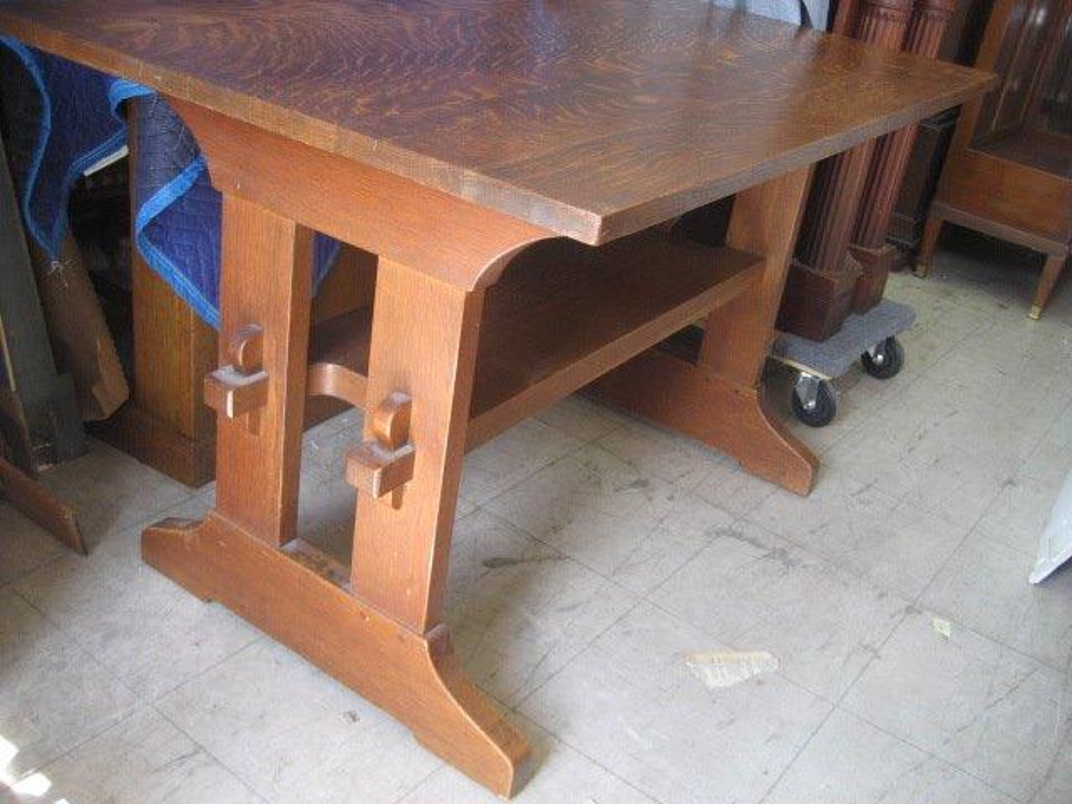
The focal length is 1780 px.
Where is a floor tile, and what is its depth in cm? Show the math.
Pixel: (783, 607)
Edges: (682, 570), (880, 644)
Apparent size = sqrt((880 - 682)^2 + (644 - 570)^2) = 211 px
Real size: about 32.0 cm
Depth = focal length * real size / apparent size = 1780 * 32.0 / 211 = 270.0 cm
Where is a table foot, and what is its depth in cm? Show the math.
Pixel: (347, 640)
Edges: (159, 523), (528, 764)
Apparent size = sqrt((528 - 159)^2 + (764 - 523)^2) = 441 px
Real size: about 57.9 cm
Depth = focal length * real size / apparent size = 1780 * 57.9 / 441 = 233.7 cm
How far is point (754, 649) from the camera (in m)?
2.590
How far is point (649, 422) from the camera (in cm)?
318.6
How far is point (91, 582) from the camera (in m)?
2.507
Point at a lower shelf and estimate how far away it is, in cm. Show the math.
Pixel: (558, 320)
Edges: (310, 391), (759, 260)
Apparent size = sqrt((759 - 310)^2 + (391 - 260)^2) = 468 px
Real size: about 66.7 cm
Depth = focal length * real size / apparent size = 1780 * 66.7 / 468 = 253.7 cm
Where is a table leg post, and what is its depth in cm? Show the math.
Pixel: (427, 516)
Edges: (397, 265), (453, 762)
Apparent size = sqrt((453 - 397)^2 + (762 - 265)^2) = 500 px
Real size: about 62.3 cm
Depth = focal length * real size / apparent size = 1780 * 62.3 / 500 = 221.8 cm
